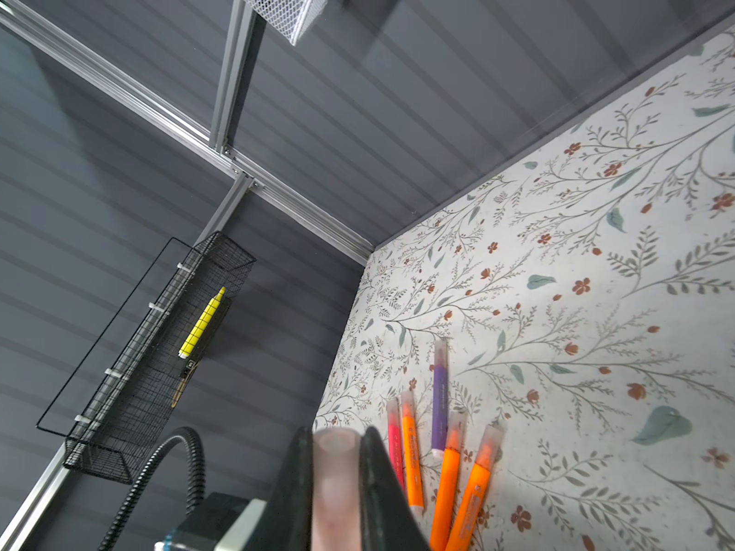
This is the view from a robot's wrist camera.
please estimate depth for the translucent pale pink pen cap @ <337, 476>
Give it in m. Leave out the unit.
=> 0.071
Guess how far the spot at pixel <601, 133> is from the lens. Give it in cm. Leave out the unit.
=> 38.8
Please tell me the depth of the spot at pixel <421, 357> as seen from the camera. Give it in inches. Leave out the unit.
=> 18.0
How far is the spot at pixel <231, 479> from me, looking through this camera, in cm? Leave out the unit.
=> 57.9
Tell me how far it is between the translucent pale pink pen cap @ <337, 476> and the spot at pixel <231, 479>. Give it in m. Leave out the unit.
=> 0.654
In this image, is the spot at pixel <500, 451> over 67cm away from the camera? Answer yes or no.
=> No.
